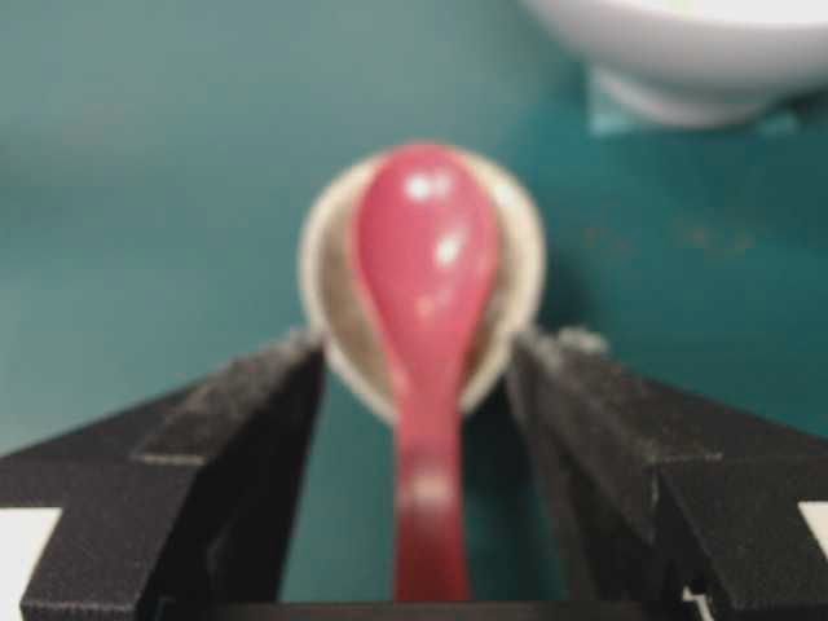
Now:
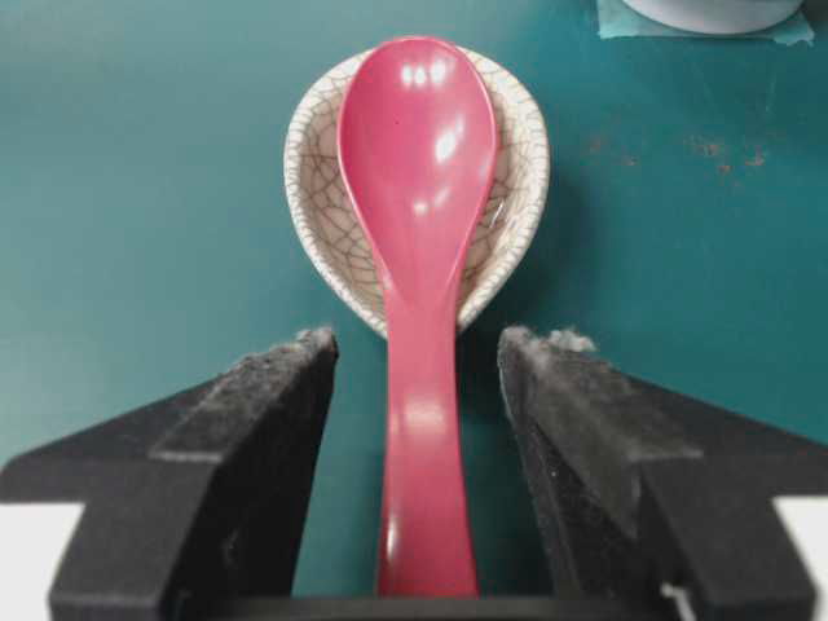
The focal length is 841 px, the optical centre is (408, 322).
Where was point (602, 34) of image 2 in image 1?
[597, 133]
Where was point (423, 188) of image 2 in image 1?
[429, 285]
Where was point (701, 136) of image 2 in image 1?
[692, 224]
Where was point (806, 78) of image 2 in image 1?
[789, 165]
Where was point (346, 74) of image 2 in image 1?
[357, 185]
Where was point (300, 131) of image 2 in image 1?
[315, 234]
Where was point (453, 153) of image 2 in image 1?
[455, 254]
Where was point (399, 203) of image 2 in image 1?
[407, 298]
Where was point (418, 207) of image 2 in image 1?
[425, 302]
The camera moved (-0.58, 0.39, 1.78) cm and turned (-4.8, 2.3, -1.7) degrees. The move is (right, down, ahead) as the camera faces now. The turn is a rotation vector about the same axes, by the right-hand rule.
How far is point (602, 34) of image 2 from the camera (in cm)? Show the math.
Match in image 1: (597, 133)
Lens distortion: small
Without the rotation = (597, 133) rotated by (4.8, -2.3, 1.7) degrees = (572, 65)
Shift in y = 65 − 34 = 31 px
Pixels from centre = 65 − 322 = -257 px
Depth = (focal length × move down − pixels from centre × move ahead) ÷ shift = (841 × 0.39 − (-257) × 1.78) ÷ 31 = (327.99 − (-457.46)) ÷ 31 = 785.45 ÷ 31 = 25.3 cm
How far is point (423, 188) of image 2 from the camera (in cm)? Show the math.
Match in image 1: (429, 285)
Lens distortion: small
Without the rotation = (429, 285) rotated by (4.8, -2.3, 1.7) degrees = (397, 214)
Shift in x = 397 − 423 = -26 px
Pixels from centre = 397 − 408 = -11 px
Depth = (focal length × move right − pixels from centre × move ahead) ÷ shift = (841 × (-0.58) − (-11) × 1.78) ÷ (-26) = (-487.78 − (-19.58)) ÷ (-26) = -468.2 ÷ (-26) = 18.0 cm
